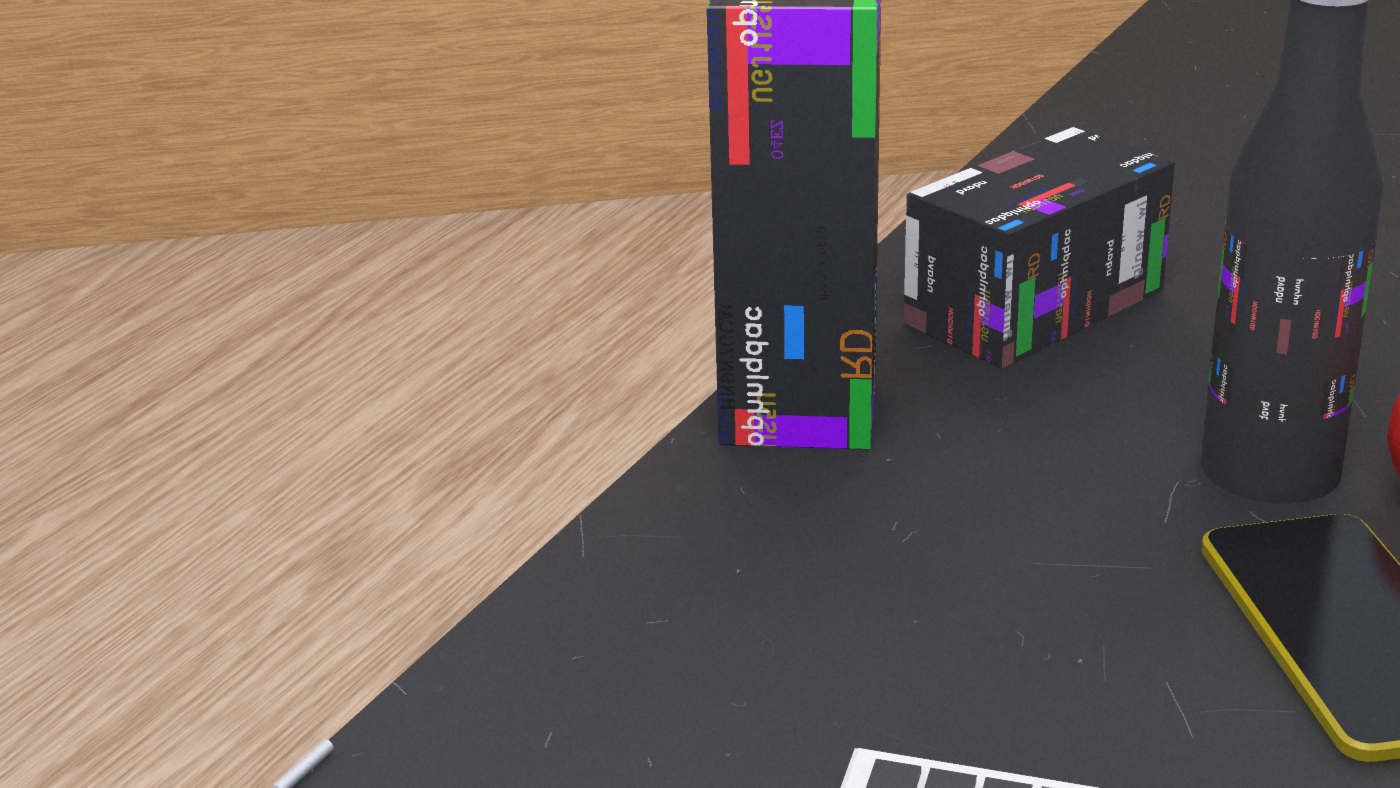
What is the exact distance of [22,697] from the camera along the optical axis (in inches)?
86.82

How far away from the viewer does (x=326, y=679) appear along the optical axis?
2.218m

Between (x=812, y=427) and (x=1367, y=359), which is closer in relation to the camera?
(x=812, y=427)

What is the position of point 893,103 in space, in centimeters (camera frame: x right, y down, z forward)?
(31.6, -47.5, 332.9)

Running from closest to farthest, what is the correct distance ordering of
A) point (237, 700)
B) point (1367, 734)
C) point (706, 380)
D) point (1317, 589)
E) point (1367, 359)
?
point (1367, 734), point (1317, 589), point (1367, 359), point (237, 700), point (706, 380)

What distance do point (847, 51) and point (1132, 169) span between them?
0.237 metres

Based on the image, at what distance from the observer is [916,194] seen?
3.227 feet

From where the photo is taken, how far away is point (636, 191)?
10.933 ft

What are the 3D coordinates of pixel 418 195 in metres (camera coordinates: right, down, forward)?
(-0.453, -0.319, 3.276)

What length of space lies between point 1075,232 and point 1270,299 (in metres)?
0.165

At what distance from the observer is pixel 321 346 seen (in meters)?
2.907

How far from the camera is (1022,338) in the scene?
979mm

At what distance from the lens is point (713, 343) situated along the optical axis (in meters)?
2.881

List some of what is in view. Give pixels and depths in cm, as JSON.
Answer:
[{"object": "box", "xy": [795, 218], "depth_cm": 86.3}]

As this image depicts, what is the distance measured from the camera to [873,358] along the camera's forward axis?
92.3cm

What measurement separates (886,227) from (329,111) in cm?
89.2

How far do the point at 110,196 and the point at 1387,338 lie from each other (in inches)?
100.52

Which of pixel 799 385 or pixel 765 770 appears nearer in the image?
pixel 765 770
